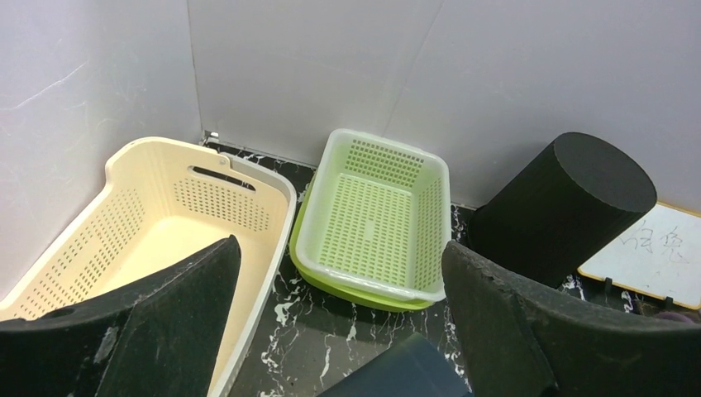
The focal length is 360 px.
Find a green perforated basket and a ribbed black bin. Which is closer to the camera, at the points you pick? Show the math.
Green perforated basket: pixel (373, 237), depth ≈ 73.6 cm
Ribbed black bin: pixel (580, 194), depth ≈ 56.2 cm
Depths: 56.2 < 73.6
Closer: ribbed black bin
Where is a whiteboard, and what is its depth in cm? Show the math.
Pixel: (648, 260)
Opposite edges: (638, 292), (664, 206)
Size in the image = √((664 - 638)² + (292 - 206)²) = 90 px
Physical size ≈ 20.5 cm
Distance from the camera = focal length · physical size / size in the image = 360 · 20.5 / 90 = 82.0 cm
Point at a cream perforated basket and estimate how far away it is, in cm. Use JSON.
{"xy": [186, 196], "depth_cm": 62.0}
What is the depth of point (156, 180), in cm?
58.1
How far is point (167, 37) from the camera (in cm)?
58.0
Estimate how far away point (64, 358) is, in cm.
5.7
